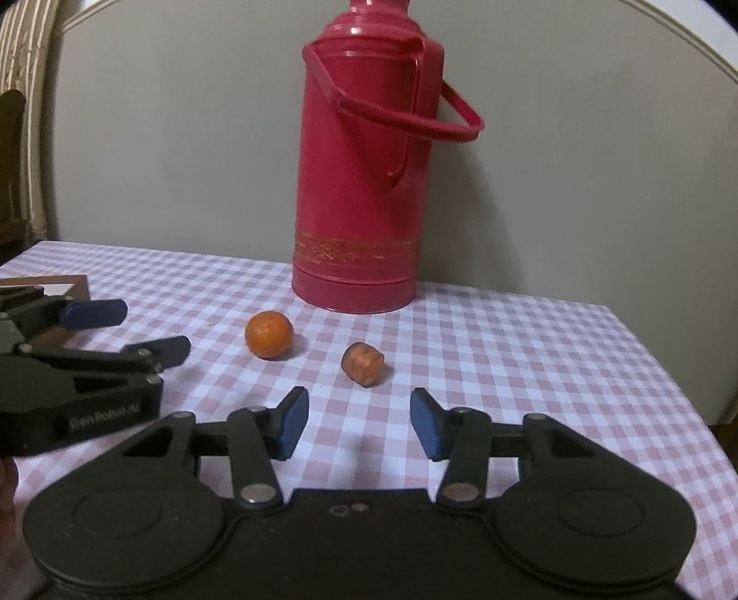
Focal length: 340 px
**Question:** If objects were handed over in order from the top of the image to the bottom, which of the tall red thermos flask or the smaller brownish-orange fruit at (267, 334) would be handed over last?
**Answer:** the smaller brownish-orange fruit

**Question:** Suppose the image were accidentally flipped left-to-right. On which side of centre would the brown box at (73, 286) then be, left or right?
**Answer:** right

**Question:** With pixel x increasing to the right, is the image centre's x minus the brown box at (73, 286)'s x-coordinate positive or negative?
**Answer:** positive

